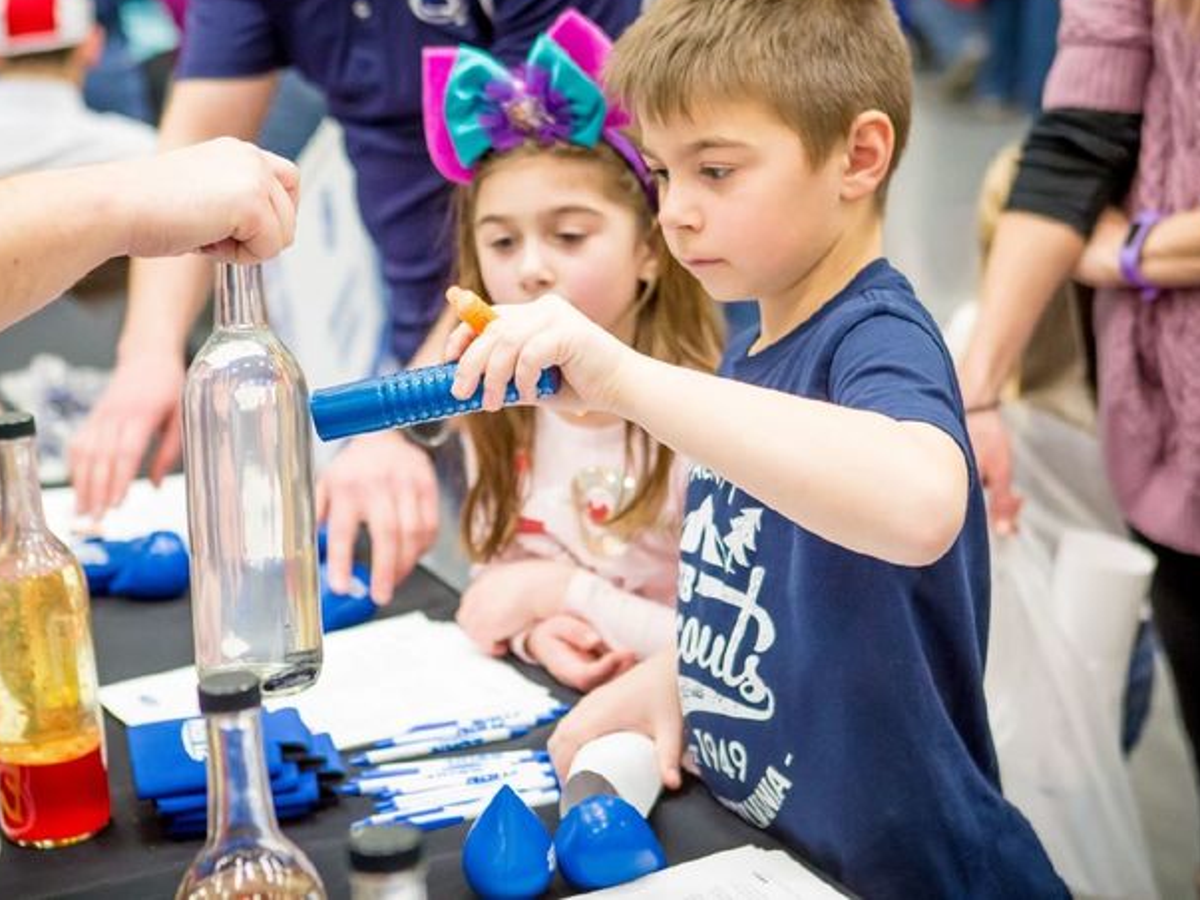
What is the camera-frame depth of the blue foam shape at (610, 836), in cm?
117.2
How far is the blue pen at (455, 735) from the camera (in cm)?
141.4
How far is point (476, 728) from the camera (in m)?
1.45
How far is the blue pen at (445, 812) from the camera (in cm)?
128.3
